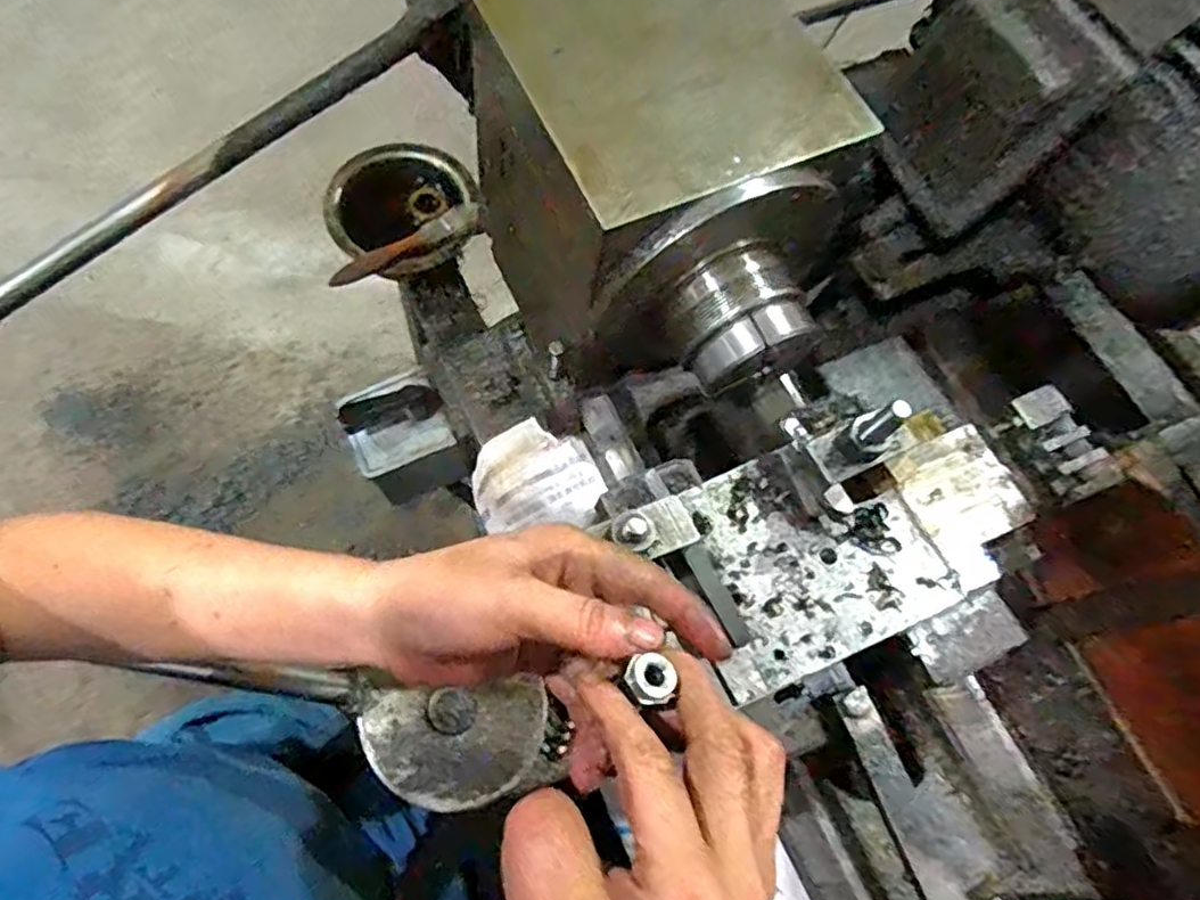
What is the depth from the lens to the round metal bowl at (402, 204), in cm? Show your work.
Opposite edges: (323, 200), (478, 200)
Real size across the line of sight ≈ 14.0 cm
Apparent size = 478 - 323 = 155 px
Focal length ≈ 720 px
Depth = focal length · real size / apparent size = 720 · 14.0 / 155 = 65.0 cm
